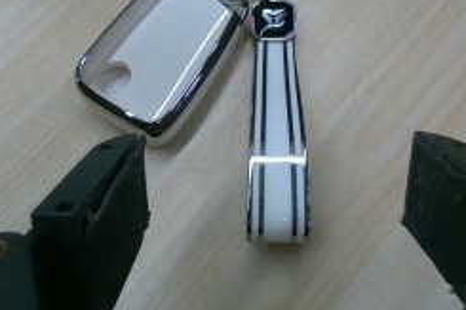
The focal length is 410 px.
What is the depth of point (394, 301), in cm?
12.2
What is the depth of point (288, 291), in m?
0.124
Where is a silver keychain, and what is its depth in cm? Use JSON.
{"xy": [276, 225], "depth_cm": 11.6}
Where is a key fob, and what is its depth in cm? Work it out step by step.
Pixel: (151, 63)
Edges: (119, 16), (210, 81)
Size in pixels = √((210 - 119)² + (81 - 16)²) = 112 px
Actual size ≈ 4.0 cm
Depth = focal length × actual size / size in pixels = 410 × 4.0 / 112 = 14.6 cm
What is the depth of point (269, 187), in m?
0.119
